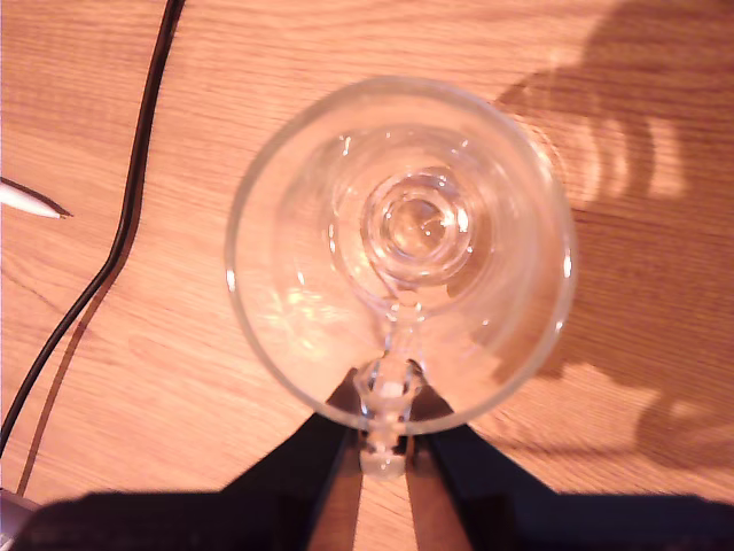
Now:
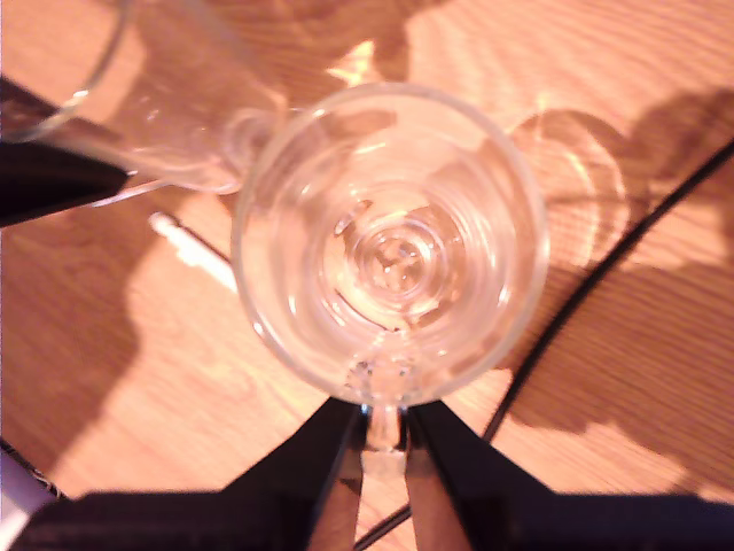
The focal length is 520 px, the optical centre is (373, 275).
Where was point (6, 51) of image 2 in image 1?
out of view
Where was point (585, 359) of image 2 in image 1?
[187, 112]
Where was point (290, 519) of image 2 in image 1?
on the gripper
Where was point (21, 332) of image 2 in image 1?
out of view
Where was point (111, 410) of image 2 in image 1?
out of view
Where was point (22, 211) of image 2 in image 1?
moved
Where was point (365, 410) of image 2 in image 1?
moved
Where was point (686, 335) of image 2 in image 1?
[252, 60]
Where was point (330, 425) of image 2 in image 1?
on the gripper
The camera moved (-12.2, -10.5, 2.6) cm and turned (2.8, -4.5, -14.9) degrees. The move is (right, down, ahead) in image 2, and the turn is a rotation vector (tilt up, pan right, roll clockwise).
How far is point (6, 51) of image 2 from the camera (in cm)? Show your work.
Same point in image 1: out of view, so can't triangulate
Depth by eye ≈ 28.2 cm
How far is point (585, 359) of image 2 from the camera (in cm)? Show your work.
Same point in image 1: (187, 112)
Lens distortion: small
With the camera's turn undone = (187, 112) rotated by (-2.8, 4.5, 14.9) degrees = (277, 107)
Parallax in x = 277 − 585 = -308 px
Pixels from centre = 277 − 373 = -96 px
Depth = (focal length × move right − pixels from centre × move ahead) / parallax = (520 × (-12.2) − (-96) × 2.6) / (-308) = (-6344 − (-249.6)) / (-308) = -6094.4 / (-308) = 19.8 cm
